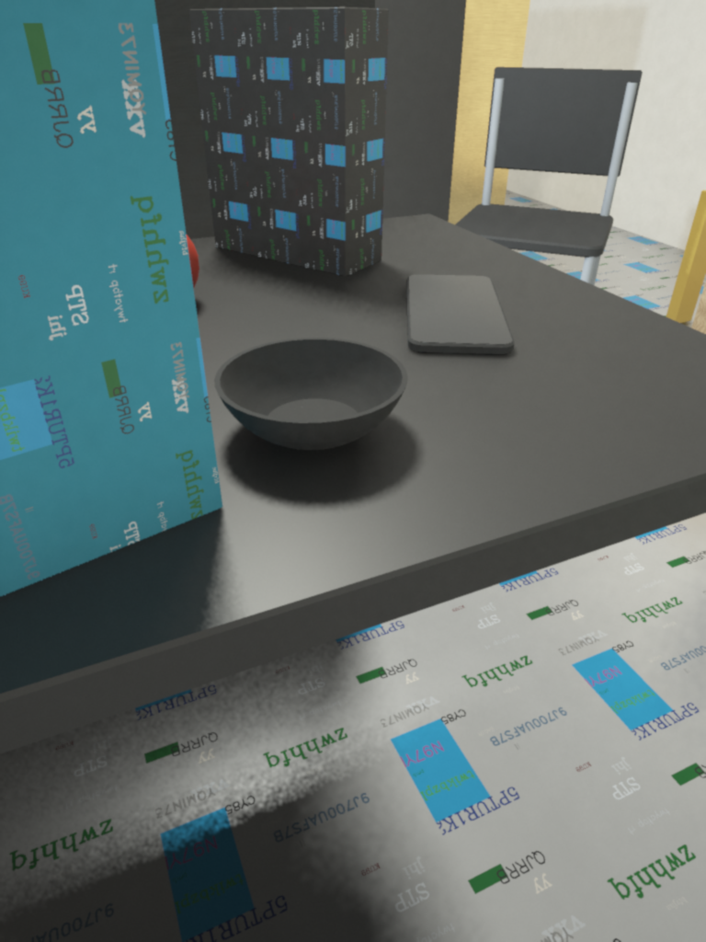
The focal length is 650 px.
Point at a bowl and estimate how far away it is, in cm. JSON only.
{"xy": [311, 390], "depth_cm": 40.1}
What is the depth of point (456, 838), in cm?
92.3
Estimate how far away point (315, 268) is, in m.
0.62
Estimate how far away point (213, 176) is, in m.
0.64
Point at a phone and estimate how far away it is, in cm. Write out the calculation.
Location: (456, 315)
Edge pixels: (407, 313), (504, 315)
Apparent size = √((504 − 407)² + (315 − 313)²) = 97 px
True size ≈ 7.4 cm
Depth = focal length × true size ÷ apparent size = 650 × 7.4 ÷ 97 = 49.6 cm
